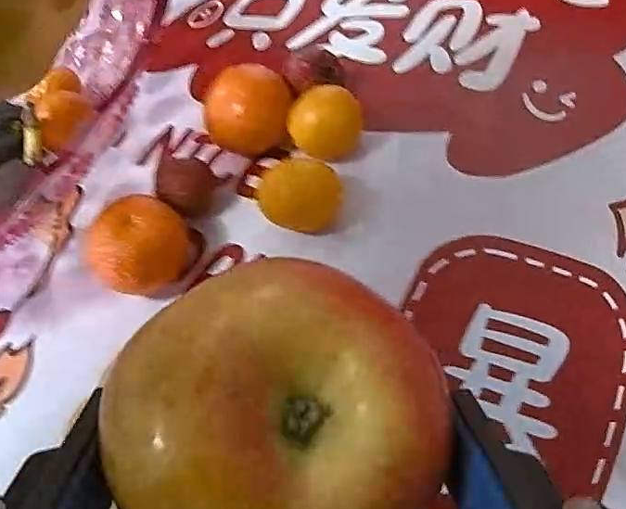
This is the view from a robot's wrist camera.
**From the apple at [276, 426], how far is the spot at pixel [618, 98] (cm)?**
Best guess: 24.1 cm.

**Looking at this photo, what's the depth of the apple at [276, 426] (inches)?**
Somewhere near 3.5 in.

